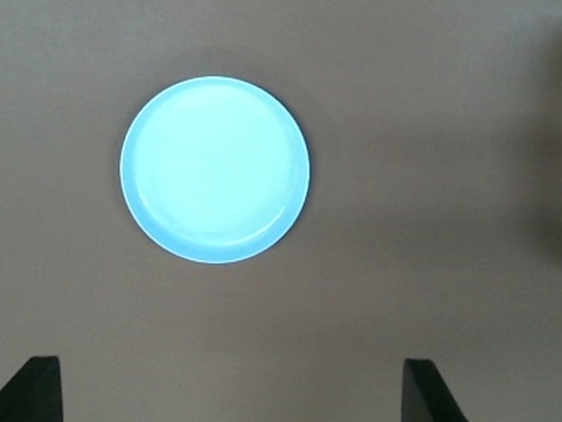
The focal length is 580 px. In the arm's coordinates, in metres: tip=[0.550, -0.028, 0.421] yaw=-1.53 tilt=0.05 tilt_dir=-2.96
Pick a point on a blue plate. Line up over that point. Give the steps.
Blue plate: pixel (214, 159)
Where the gripper would land: (255, 177)
Error right in the image: about -0.040 m
Error up in the image: about 0.020 m
Image right, in the arm's axes = (cos(yaw), sin(yaw)) = (cos(-1.53), sin(-1.53)) = (0.041, -0.999)
Image up, in the arm's axes = (-sin(yaw), cos(yaw)) = (0.999, 0.041)
Move = error right * image right + error up * image up = -0.040 * (0.041, -0.999) + 0.020 * (0.999, 0.041) = (0.018, 0.041) m
Target = tip + move = (0.550, -0.028) + (0.018, 0.041) = (0.568, 0.013) m
Length of the move = sqrt(0.018^2 + 0.041^2) = 0.045 m
Lined up before the move (within 0.02 m)? 0.045 >= 0.02, so no
